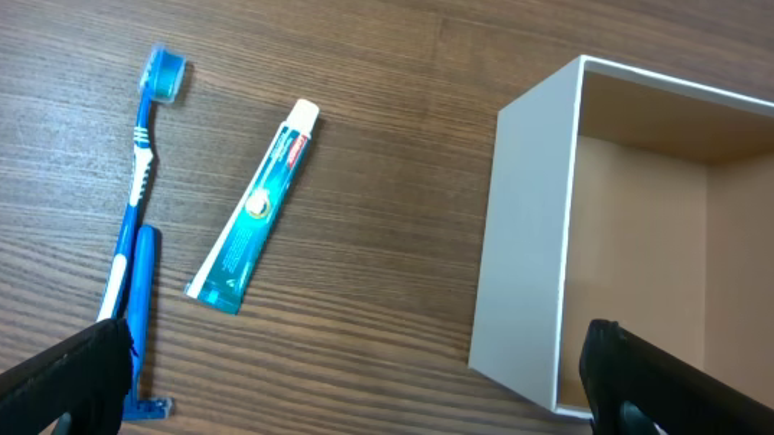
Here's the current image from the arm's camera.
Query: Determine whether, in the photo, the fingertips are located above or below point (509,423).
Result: Above
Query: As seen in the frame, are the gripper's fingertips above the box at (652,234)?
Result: No
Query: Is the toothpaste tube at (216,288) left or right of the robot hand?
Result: Left
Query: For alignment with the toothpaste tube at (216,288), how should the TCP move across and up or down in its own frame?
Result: Left: 8.8 centimetres; down: 11.8 centimetres
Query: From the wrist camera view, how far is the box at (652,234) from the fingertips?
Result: 34.1 centimetres
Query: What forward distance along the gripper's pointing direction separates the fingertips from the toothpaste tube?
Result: 16.0 centimetres
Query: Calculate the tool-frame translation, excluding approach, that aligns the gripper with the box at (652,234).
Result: Right: 22.3 centimetres; down: 12.2 centimetres
